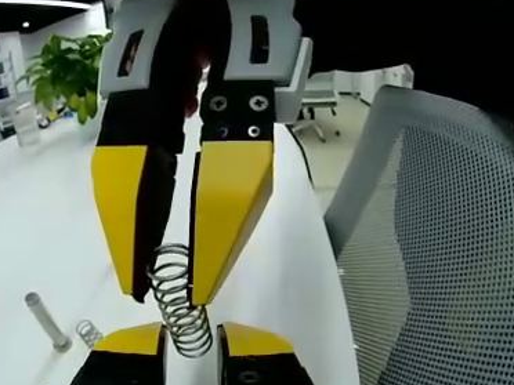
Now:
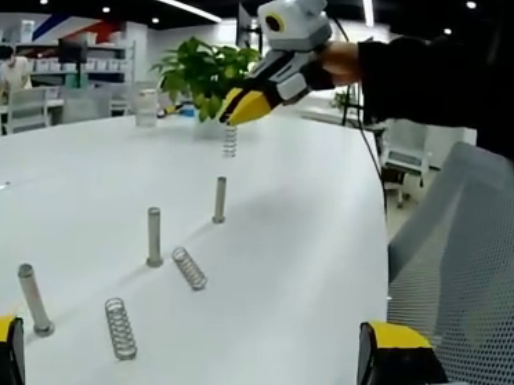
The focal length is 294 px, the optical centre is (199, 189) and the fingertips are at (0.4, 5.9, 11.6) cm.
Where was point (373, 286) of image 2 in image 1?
[317, 272]
